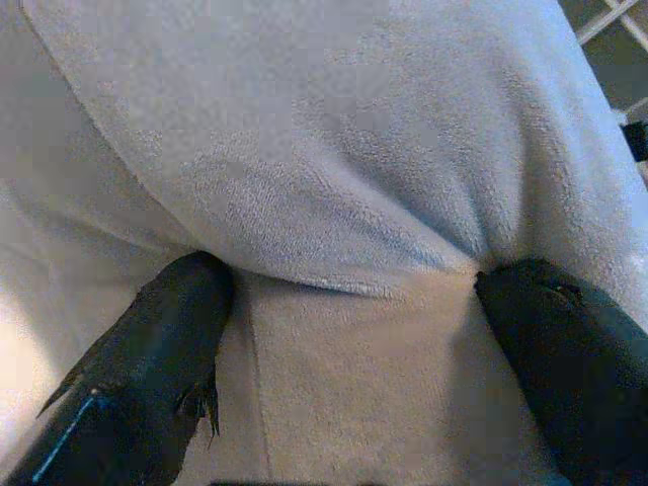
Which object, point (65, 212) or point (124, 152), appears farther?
point (65, 212)

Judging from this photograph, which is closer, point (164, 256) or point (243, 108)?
point (243, 108)

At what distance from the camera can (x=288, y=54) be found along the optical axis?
0.073m

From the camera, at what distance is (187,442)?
0.236 ft

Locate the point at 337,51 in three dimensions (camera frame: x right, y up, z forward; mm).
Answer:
(2, 36, 77)

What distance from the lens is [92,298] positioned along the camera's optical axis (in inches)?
4.18

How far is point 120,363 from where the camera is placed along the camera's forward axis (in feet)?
0.197

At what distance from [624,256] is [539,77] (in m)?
0.041

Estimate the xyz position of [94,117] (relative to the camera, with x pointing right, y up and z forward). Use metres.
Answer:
(-0.038, 0.021, 0.068)

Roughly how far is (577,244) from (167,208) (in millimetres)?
84

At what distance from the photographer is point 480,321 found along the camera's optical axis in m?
0.091

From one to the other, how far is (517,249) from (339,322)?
4.4 centimetres

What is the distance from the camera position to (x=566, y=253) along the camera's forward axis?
89 millimetres

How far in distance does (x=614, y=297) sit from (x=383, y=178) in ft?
0.173

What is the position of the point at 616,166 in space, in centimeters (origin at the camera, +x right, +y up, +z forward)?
(6.0, 1.6, 8.6)

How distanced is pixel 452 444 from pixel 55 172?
0.099 m

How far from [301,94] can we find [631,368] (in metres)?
0.068

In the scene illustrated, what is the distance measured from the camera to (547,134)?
0.271ft

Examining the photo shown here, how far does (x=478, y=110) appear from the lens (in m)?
0.080

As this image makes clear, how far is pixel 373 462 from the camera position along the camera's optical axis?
0.270 ft
